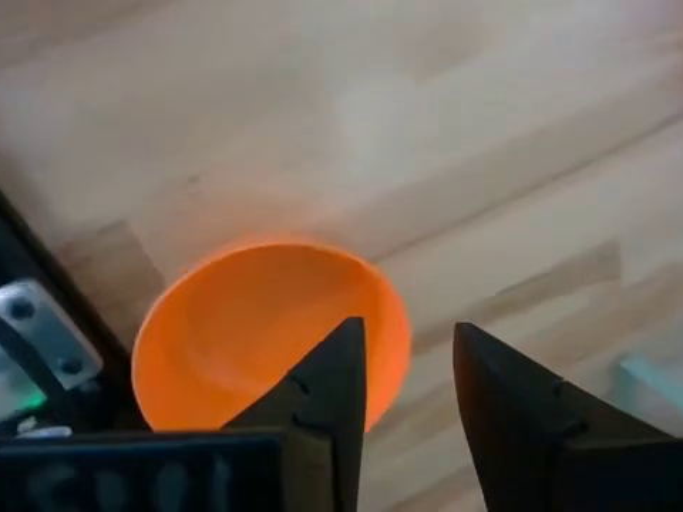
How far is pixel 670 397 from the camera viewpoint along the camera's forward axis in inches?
11.04

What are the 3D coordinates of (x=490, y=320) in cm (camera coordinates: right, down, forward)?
(9.2, 4.0, 27.9)

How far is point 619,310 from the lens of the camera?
0.301m

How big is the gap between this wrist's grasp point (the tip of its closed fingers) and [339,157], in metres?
0.129

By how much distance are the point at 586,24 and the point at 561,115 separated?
43mm

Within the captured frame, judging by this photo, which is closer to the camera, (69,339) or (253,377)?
(69,339)

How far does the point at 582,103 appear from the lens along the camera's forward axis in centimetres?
23.3

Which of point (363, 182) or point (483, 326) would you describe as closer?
point (363, 182)

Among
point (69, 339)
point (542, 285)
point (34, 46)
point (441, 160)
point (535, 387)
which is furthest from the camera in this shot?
point (542, 285)

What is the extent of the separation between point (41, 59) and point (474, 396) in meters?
0.192

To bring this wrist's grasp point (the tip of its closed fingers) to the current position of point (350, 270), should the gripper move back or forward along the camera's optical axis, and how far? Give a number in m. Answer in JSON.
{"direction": "forward", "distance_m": 0.102}

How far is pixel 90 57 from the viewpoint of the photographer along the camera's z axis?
7.14 inches

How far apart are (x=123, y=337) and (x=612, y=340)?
310 millimetres

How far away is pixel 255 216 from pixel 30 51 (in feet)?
0.337

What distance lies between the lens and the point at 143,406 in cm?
19.0

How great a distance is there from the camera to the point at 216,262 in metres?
0.211

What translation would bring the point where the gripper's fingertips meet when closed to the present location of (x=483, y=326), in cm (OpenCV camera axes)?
(7.0, 2.3, 17.1)

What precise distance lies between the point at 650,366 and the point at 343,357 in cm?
34.4

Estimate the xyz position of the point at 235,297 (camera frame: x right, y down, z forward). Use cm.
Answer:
(-4.9, 2.0, 21.9)

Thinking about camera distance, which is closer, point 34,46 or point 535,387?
point 535,387

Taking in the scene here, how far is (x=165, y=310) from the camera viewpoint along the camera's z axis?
194 millimetres

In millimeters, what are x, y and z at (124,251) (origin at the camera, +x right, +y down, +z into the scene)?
(-97, -2, 214)

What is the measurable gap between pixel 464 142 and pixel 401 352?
0.108m

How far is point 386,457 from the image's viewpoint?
307mm

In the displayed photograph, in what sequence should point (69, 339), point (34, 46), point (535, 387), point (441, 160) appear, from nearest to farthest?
1. point (535, 387)
2. point (34, 46)
3. point (69, 339)
4. point (441, 160)

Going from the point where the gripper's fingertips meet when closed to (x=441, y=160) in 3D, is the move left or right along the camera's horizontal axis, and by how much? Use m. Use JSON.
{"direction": "right", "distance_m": 0.033}

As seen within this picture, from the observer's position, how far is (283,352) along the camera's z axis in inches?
9.37
